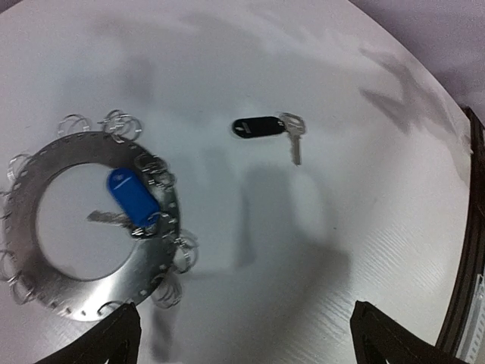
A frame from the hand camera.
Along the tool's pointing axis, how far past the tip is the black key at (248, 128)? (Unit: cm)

About 15.5 cm.

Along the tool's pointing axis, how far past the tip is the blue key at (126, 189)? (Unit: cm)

About 9.3 cm.

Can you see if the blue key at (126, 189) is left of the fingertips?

Yes.

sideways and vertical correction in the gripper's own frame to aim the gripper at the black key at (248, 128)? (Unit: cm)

0.5 cm right; 4.1 cm up.

